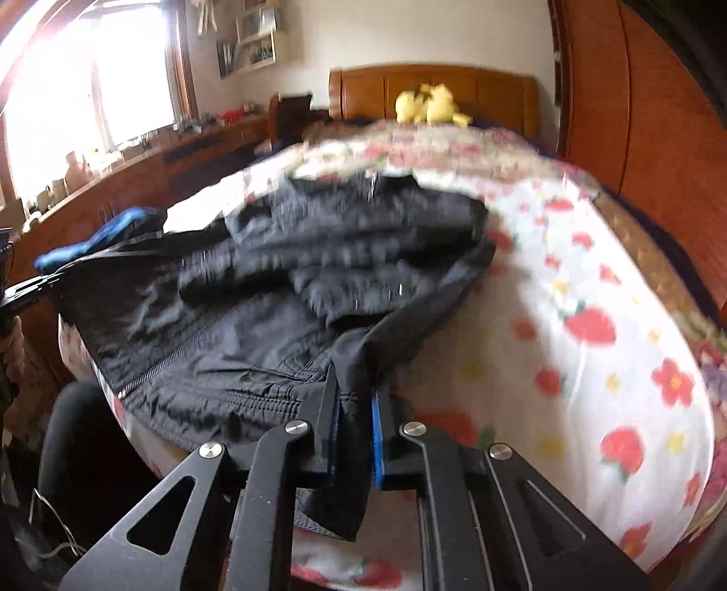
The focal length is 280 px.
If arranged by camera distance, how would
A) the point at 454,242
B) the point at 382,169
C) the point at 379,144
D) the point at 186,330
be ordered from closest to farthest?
1. the point at 186,330
2. the point at 454,242
3. the point at 382,169
4. the point at 379,144

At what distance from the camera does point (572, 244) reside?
36.1 cm

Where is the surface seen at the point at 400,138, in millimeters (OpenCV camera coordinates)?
(222, -842, 1230)

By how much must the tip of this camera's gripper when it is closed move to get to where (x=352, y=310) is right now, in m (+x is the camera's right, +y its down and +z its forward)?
(-0.005, -0.032, 0.147)

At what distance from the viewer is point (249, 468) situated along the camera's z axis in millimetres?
63

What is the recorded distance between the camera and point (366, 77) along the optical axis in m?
1.436

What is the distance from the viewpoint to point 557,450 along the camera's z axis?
157mm

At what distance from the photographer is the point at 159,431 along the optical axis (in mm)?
185

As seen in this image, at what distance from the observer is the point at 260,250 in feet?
1.196

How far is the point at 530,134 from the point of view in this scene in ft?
4.295

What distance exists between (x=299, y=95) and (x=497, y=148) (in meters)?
1.109

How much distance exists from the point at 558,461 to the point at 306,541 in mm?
195

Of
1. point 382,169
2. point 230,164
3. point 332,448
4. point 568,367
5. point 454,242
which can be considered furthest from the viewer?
point 230,164

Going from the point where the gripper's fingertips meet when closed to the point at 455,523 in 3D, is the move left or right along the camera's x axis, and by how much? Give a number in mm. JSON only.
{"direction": "right", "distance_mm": 20}

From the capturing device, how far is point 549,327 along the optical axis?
10.15 inches

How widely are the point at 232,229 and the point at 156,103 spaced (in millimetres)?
1823

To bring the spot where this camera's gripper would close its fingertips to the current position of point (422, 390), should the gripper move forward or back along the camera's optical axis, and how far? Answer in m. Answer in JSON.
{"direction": "forward", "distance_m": 0.096}

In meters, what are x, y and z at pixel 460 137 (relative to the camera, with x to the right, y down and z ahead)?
(0.525, -0.851, 1.163)

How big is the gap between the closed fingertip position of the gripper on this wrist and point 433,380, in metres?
0.125

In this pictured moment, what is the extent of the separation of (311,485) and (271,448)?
0.015 m

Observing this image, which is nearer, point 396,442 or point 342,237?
point 396,442

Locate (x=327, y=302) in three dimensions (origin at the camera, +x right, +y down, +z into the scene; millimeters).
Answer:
(-29, -3, 283)

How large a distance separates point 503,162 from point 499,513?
1.057 m

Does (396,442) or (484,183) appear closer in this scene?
(396,442)

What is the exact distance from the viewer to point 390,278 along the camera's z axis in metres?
0.318

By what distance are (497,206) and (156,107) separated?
2.135m

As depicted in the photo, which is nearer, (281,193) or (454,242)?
(454,242)
